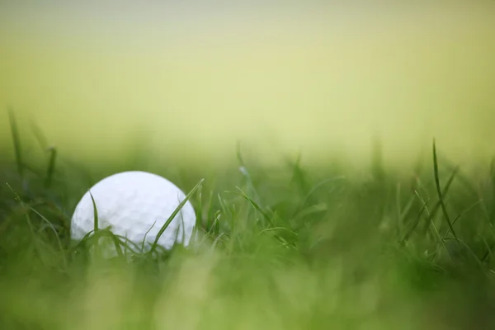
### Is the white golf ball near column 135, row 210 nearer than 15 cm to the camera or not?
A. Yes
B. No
B

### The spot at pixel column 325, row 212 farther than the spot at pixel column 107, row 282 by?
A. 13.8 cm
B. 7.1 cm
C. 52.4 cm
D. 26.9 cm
B

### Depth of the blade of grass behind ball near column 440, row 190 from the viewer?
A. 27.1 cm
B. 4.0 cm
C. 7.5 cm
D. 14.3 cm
A

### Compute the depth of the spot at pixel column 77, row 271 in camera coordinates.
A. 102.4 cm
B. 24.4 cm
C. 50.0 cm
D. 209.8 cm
B

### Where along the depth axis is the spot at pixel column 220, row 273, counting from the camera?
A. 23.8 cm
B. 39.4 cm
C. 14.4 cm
A

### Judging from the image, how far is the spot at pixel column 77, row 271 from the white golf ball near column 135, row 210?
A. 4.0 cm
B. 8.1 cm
A

